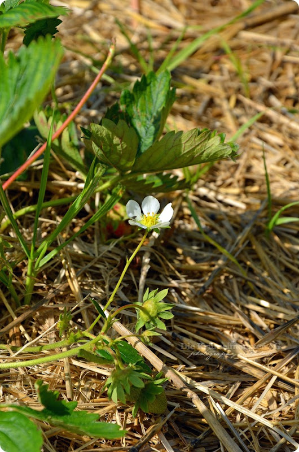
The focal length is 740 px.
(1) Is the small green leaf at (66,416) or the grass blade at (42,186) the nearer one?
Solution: small green leaf
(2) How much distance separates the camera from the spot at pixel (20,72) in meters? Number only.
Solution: 0.339
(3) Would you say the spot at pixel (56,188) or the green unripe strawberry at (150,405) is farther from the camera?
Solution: spot at pixel (56,188)
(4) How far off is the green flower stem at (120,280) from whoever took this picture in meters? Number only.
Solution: 0.388
